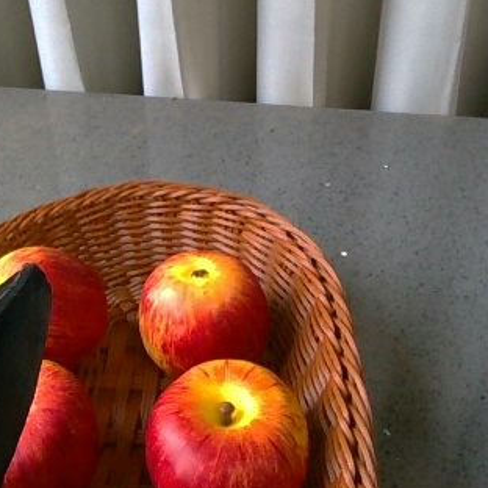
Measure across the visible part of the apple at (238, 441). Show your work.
Real span ≈ 6.8 cm
Opposite edges: (146, 441), (307, 441)
Span in pixels = 307 − 146 = 161 px
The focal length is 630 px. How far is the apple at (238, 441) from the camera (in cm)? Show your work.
Distance = focal length × real span ÷ span in pixels = 630 × 6.8 ÷ 161 = 26.6 cm
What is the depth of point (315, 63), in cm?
64.3
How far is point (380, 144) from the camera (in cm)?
61.7
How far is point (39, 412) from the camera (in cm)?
26.4
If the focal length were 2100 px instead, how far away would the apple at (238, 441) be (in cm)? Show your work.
Distance = focal length × real span ÷ span in pixels = 2100 × 6.8 ÷ 161 = 88.7 cm
